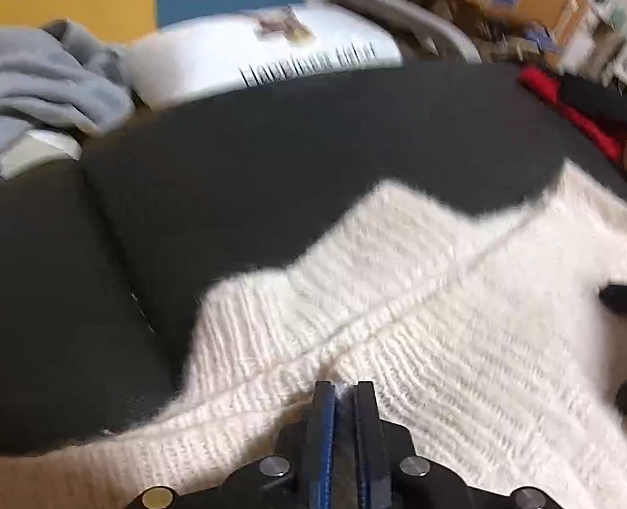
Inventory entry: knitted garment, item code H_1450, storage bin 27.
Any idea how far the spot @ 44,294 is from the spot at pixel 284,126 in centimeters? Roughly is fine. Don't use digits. Nineteen centimetres
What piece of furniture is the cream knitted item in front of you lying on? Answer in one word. Sofa
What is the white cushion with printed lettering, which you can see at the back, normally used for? It is normally used to support or rest the head or back comfortably.
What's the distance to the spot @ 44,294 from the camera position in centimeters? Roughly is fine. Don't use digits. Fifteen centimetres
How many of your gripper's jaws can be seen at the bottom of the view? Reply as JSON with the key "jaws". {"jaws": 2}
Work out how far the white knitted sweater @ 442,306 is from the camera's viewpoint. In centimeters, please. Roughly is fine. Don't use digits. Fifteen centimetres
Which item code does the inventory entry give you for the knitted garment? The item code for the knitted garment is H_1450.
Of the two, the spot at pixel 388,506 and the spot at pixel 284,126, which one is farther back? The spot at pixel 284,126
